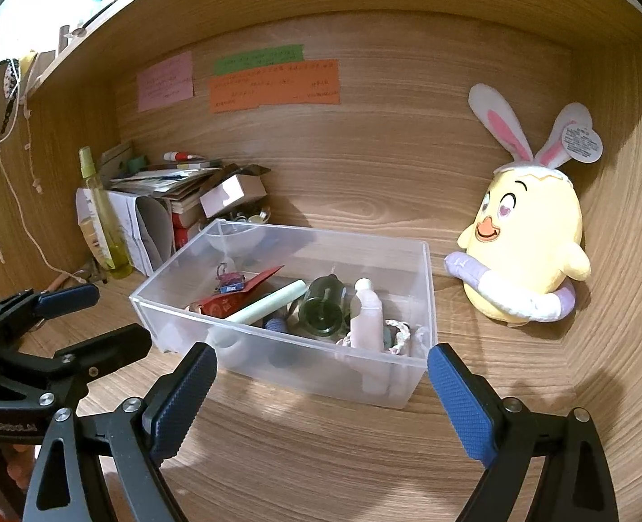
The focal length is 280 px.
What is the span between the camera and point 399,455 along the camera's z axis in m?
0.168

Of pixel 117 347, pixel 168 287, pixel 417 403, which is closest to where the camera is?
pixel 117 347

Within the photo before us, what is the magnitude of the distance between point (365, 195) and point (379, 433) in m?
0.306

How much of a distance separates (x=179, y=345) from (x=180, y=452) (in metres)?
0.108

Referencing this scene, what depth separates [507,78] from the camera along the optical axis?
235 millimetres

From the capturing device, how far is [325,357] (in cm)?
18.2

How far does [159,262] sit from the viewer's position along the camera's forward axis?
364mm

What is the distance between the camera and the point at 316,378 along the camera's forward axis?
20.4cm

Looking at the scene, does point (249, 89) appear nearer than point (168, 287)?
No

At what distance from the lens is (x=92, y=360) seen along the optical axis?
8.5cm

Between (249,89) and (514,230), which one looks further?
(249,89)

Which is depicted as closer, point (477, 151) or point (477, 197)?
point (477, 151)

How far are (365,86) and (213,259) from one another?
0.297 metres

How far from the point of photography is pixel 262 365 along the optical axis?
0.213 meters

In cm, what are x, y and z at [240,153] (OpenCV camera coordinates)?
(-12.6, -17.1, 40.5)

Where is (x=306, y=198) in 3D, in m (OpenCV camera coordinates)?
(-0.022, -0.094, 0.415)

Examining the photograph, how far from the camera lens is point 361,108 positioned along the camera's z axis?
0.325 meters

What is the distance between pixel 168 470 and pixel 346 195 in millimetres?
393

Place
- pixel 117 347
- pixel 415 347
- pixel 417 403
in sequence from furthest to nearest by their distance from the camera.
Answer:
pixel 415 347 > pixel 417 403 > pixel 117 347

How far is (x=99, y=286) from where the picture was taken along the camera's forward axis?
0.355 metres

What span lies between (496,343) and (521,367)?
41mm

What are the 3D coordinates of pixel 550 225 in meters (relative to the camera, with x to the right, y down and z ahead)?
(0.212, -0.035, 0.191)

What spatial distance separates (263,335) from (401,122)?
0.997ft
